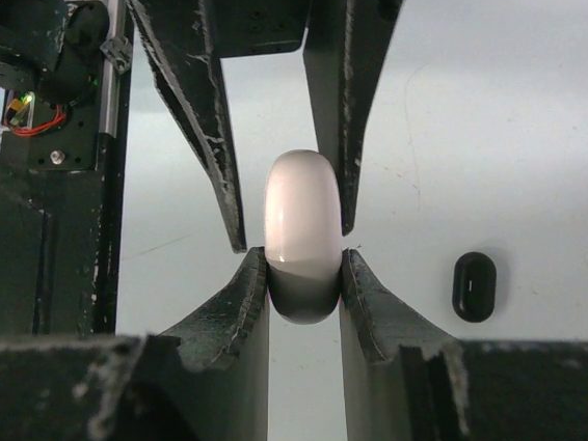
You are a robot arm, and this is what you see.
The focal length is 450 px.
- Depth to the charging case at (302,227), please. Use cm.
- The camera is 12.3 centimetres from the charging case at (302,227).
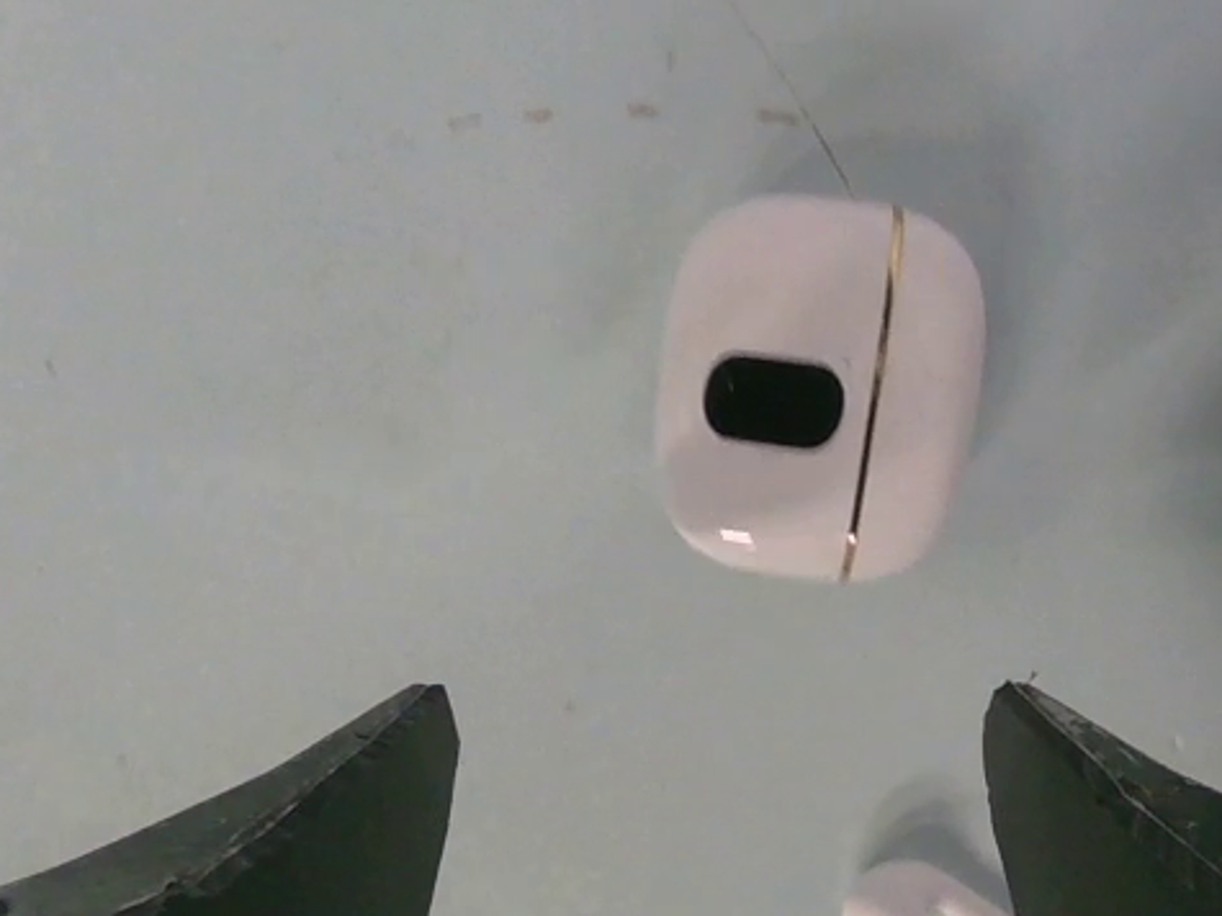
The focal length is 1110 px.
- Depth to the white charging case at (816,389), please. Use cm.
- The camera is 14.9 centimetres from the white charging case at (816,389).
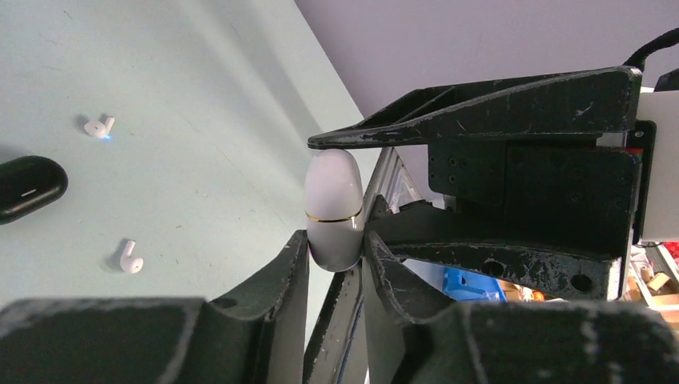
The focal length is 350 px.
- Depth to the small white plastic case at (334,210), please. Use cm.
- The camera is 12.5 centimetres from the small white plastic case at (334,210).
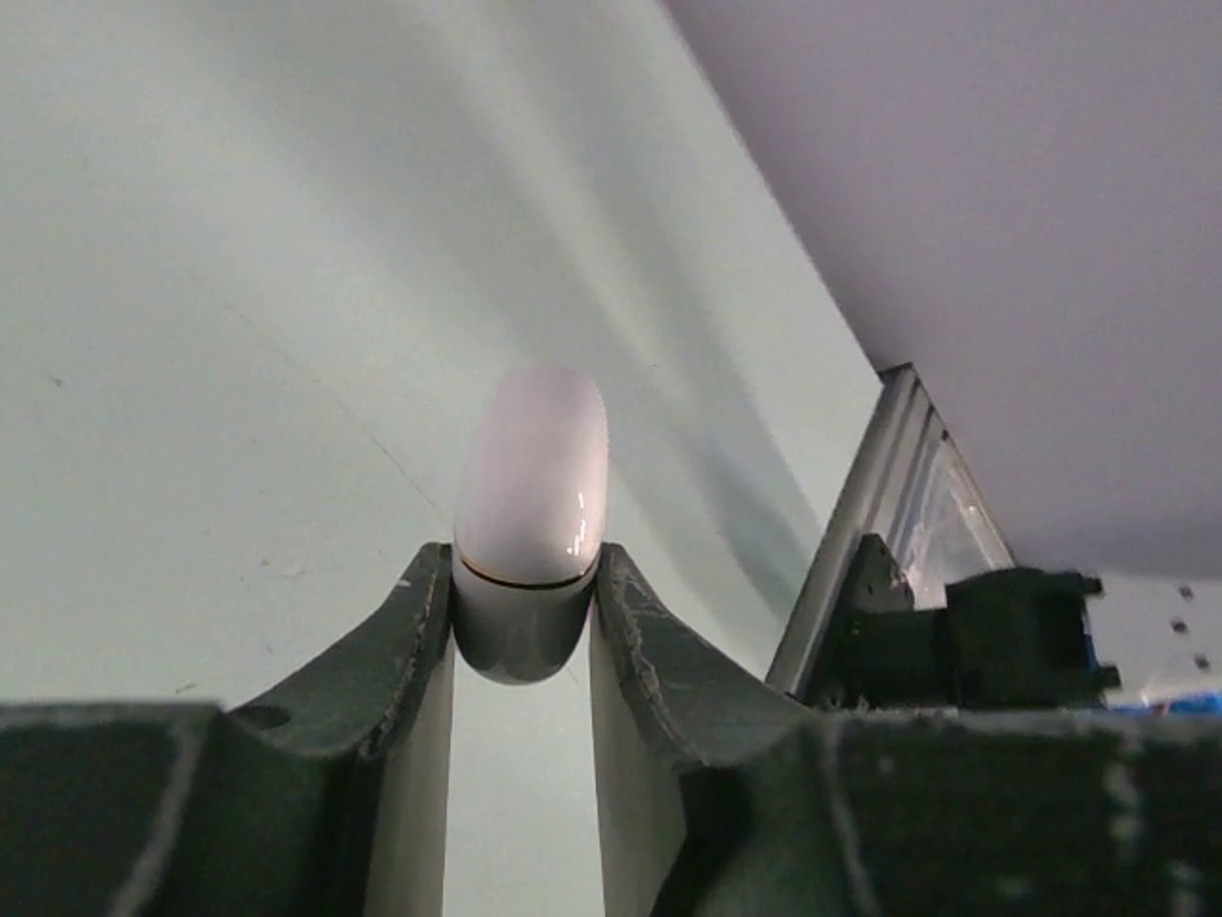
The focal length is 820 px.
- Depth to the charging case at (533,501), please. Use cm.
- The camera is 12.1 centimetres from the charging case at (533,501).
